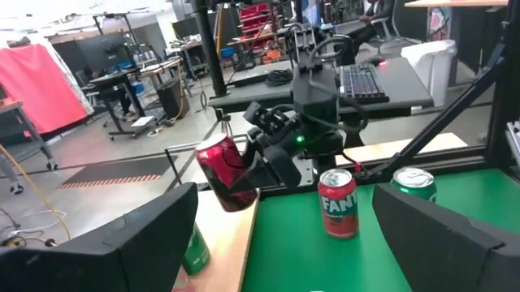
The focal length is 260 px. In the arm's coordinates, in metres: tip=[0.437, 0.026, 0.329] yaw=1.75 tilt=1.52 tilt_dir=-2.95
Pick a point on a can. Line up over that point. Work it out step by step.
Can: at (226, 172)
Where the gripper would land: below the picture
Error right in the picture: about -0.096 m
Error up in the picture: about 0.264 m
Picture right, in the arm's axes = (cos(yaw), sin(yaw)) = (cos(1.75), sin(1.75)) = (-0.178, 0.984)
Picture up, in the arm's axes = (-sin(yaw), cos(yaw)) = (-0.984, -0.178)
Move = error right * picture right + error up * picture up = -0.096 * (-0.178, 0.984) + 0.264 * (-0.984, -0.178) = (-0.243, -0.141) m
Target = tip + move = (0.437, 0.026) + (-0.243, -0.141) = (0.194, -0.115) m
Length of the move = sqrt((-0.243)^2 + (-0.141)^2) = 0.281 m
Already lined up (within 0.02 m)? 0.281 >= 0.02, so no
